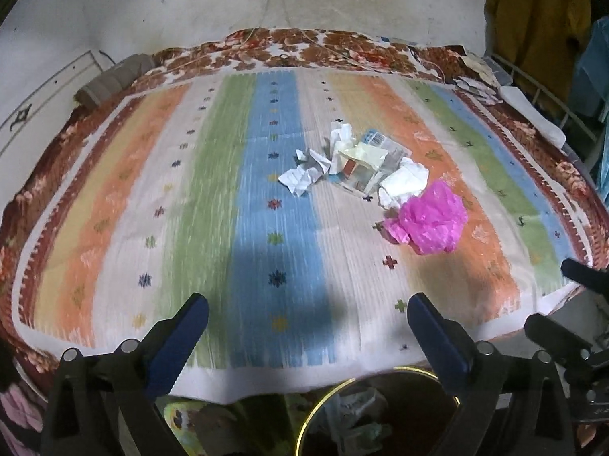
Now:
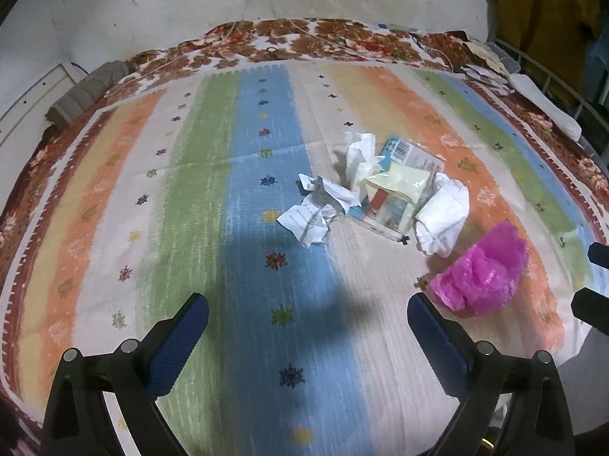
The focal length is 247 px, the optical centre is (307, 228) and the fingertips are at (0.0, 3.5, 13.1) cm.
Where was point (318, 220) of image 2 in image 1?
[306, 177]
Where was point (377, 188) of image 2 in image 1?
[348, 158]
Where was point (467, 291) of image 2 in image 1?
[410, 230]
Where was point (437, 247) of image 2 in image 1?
[393, 204]
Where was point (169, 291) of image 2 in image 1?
[195, 221]
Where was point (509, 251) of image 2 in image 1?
[442, 200]
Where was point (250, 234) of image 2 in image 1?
[258, 187]
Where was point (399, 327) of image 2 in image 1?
[358, 251]
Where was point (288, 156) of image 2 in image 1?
[290, 139]
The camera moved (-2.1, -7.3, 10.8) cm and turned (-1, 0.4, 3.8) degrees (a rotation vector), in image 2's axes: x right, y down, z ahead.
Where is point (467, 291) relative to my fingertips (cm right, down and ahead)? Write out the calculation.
Match in image 1: (410, 230)
Lens distortion: too large to triangulate
Depth: about 19.3 cm
Right of the camera: about 15.2 cm
Down from the camera: about 6.0 cm
From the fingertips = (right, down, depth) - fingertips = (15.2, 6.0, 19.3) - (0.0, 3.5, 13.1) = (15.2, 2.5, 6.2) cm
Between the fingers? no
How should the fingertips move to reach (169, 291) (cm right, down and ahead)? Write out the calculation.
Match in image 1: (195, 221)
Lens distortion: too large to triangulate
Depth: about 23.0 cm
Right of the camera: about -14.8 cm
Down from the camera: about 6.8 cm
From the fingertips = (right, down, depth) - fingertips = (-14.8, 6.8, 23.0) - (0.0, 3.5, 13.1) = (-14.8, 3.3, 9.9) cm
Between the fingers? no
